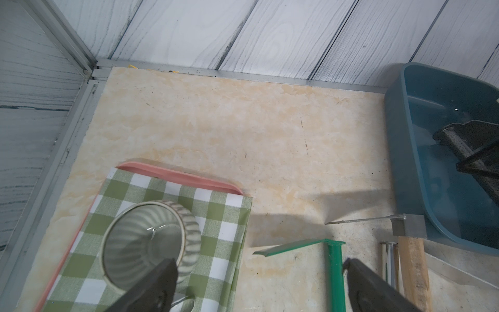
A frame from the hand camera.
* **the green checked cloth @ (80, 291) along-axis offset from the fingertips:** 63mm
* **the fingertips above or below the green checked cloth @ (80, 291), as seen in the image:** above
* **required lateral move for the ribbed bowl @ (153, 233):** left
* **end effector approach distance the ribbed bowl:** 119mm
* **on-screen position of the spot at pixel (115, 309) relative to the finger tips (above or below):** below
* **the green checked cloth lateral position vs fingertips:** 216mm left
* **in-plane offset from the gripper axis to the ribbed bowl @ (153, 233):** 146mm left; 108mm down
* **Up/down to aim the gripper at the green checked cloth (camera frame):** down
